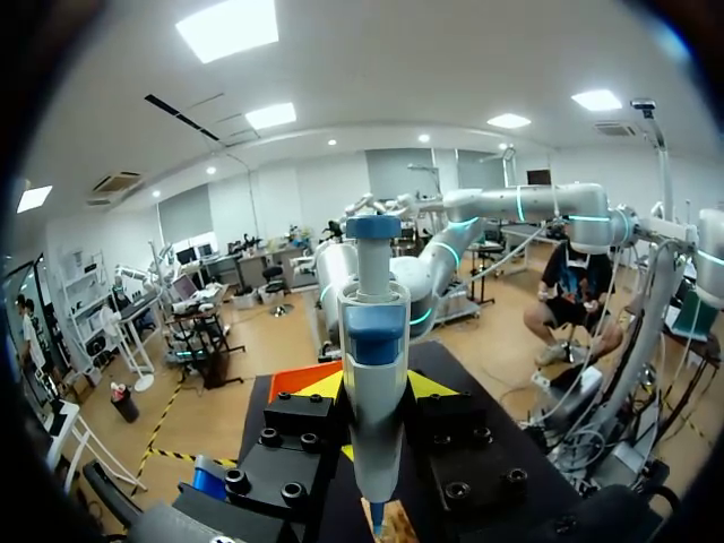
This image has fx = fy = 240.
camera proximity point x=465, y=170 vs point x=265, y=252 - point x=265, y=252
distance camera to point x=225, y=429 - 1.27 m
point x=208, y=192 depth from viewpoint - 4.30 m
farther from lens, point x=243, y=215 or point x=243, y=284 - point x=243, y=215
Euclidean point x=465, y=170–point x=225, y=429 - 6.87 m
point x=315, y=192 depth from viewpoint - 4.89 m
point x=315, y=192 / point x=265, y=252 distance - 1.90 m
